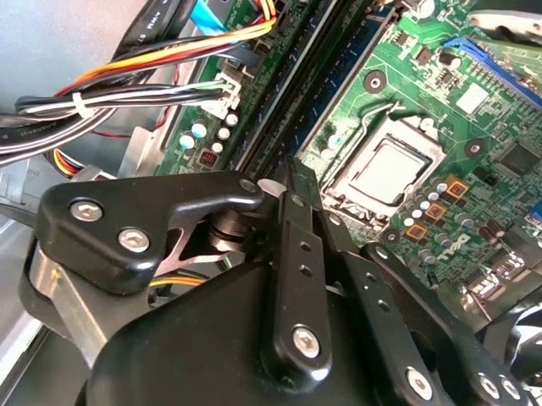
distance the ram seen at column 355, row 52 and pixel column 541, row 200
Use centimeters. Format: JSON
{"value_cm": 17}
what depth is the ram seen at column 355, row 52 at
Use centimeters. Format: JSON
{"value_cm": 14}
How much farther than pixel column 335, row 359 is pixel column 257, row 21 from the camera in centimeters? Format: JSON
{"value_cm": 6}
When you look at this picture and think about how far things are from the camera, which would you say is nearer, pixel column 298, row 123 or pixel column 411, row 200? Format: JSON
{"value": "pixel column 298, row 123"}
Report the depth value at pixel column 478, row 171. Use centimeters. Format: JSON
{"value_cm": 20}
please estimate depth for pixel column 512, row 320
Use centimeters. Format: JSON
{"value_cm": 19}
Camera-to-pixel column 541, row 200 range in centimeters? Format: JSON
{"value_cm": 21}
